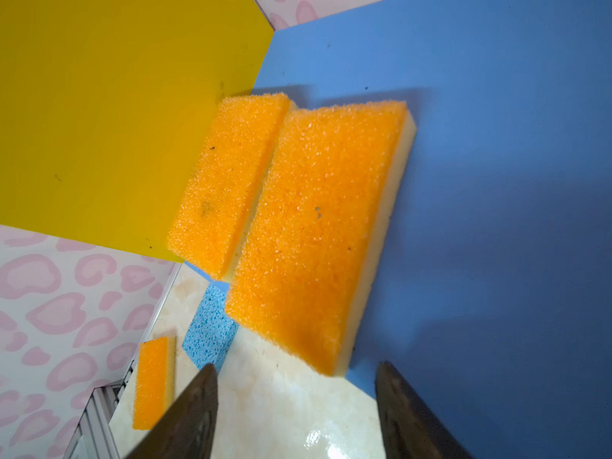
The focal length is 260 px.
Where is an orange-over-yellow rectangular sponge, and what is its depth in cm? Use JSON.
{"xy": [301, 287], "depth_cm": 11.9}
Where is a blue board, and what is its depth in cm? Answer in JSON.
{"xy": [515, 314], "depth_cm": 9.0}
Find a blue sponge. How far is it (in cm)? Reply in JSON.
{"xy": [211, 332], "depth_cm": 35.3}
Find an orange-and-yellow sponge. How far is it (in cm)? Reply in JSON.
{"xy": [155, 365], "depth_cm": 39.4}
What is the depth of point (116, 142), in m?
0.155
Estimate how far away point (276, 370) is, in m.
0.299
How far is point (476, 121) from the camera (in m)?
0.113
